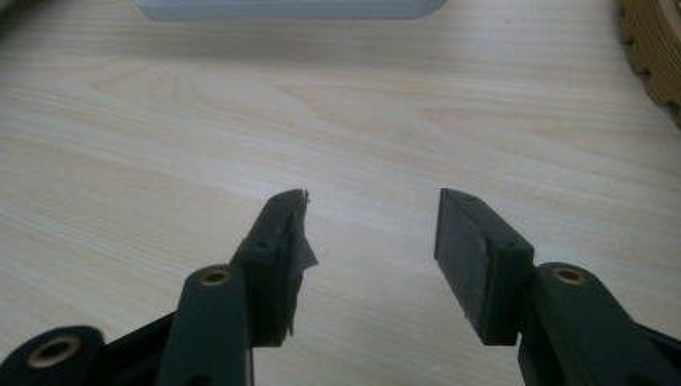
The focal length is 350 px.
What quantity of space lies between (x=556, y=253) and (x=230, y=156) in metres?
0.162

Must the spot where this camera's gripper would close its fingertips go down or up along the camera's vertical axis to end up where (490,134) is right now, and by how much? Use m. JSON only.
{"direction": "up", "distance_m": 0.034}

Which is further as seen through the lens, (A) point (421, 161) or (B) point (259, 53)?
(B) point (259, 53)

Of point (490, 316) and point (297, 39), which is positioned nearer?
point (490, 316)

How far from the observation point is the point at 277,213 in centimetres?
8.9

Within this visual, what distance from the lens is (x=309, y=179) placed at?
175 mm

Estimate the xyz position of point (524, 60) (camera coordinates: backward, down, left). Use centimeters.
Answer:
(-17.3, -6.6, -9.2)

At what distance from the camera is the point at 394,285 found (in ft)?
0.473

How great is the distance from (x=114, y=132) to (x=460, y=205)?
22.7 cm

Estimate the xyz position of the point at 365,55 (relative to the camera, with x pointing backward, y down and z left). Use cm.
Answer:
(-20.1, -7.9, -1.5)

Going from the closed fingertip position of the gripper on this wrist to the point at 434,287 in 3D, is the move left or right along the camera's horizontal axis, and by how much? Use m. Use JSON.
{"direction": "right", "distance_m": 0.029}

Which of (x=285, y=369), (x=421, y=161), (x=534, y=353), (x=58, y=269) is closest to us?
(x=534, y=353)

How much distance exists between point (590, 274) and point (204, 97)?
215mm

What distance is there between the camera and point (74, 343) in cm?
5.4

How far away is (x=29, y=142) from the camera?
242 millimetres

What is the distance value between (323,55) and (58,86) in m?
0.211

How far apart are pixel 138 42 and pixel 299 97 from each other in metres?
0.155

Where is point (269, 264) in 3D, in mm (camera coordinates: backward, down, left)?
(-70, 14, 14)

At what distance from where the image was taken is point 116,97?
24.0 centimetres

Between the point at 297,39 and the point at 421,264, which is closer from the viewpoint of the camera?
the point at 421,264

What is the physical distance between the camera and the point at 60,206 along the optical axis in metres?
0.209

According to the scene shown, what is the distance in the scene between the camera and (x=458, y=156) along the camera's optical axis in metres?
0.161

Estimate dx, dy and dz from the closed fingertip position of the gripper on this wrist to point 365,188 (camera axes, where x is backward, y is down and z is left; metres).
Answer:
(-0.053, -0.008, -0.003)

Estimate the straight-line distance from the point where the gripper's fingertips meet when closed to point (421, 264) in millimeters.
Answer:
47

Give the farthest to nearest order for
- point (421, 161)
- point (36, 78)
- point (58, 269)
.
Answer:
point (36, 78), point (58, 269), point (421, 161)

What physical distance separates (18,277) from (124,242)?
0.219 ft

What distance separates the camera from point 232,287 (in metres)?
0.065
